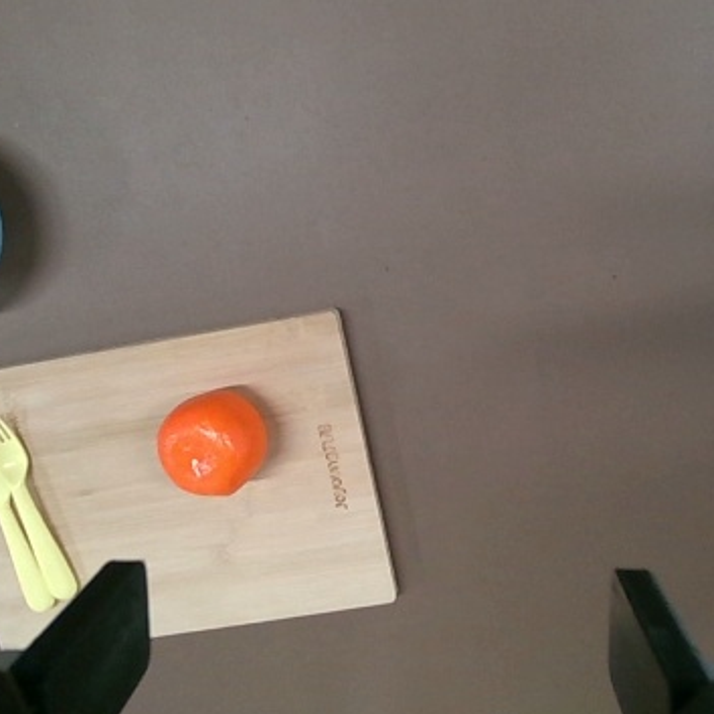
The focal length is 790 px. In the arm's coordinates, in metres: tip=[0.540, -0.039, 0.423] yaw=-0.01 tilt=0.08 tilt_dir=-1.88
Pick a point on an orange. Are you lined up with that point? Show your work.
Orange: pixel (213, 439)
Where the gripper would land: (428, 306)
Error right in the picture ≈ -0.145 m
Error up in the picture ≈ -0.078 m
Picture right, in the arm's axes = (cos(yaw), sin(yaw)) = (cos(-0.01), sin(-0.01)) = (1.000, -0.010)
Picture up, in the arm's axes = (-sin(yaw), cos(yaw)) = (0.010, 1.000)
Move = error right × picture right + error up × picture up = -0.145 × (1.000, -0.010) + (-0.078) × (0.010, 1.000) = (-0.146, -0.077) m
Goal = tip + move = (0.540, -0.039) + (-0.146, -0.077) = (0.394, -0.116) m
Length of the move = √((-0.146)² + (-0.077)²) = 0.165 m
Lined up (within 0.02 m)? 0.165 ≥ 0.02, so no
